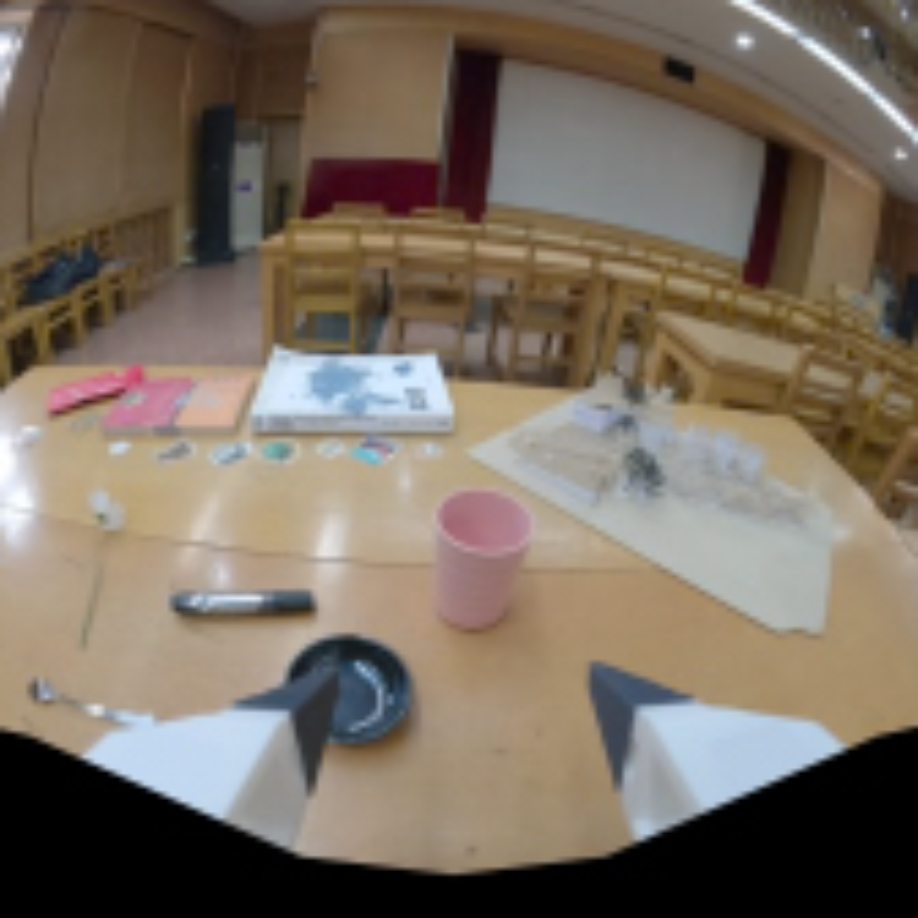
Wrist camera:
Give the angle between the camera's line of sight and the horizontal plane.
33°.
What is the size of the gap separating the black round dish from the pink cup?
65 mm.
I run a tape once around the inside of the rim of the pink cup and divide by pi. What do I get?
75 mm.
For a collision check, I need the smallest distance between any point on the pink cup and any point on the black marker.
106 mm.
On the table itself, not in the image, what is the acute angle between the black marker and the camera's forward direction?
72°.
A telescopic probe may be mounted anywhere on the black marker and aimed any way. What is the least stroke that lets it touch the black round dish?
49 mm.
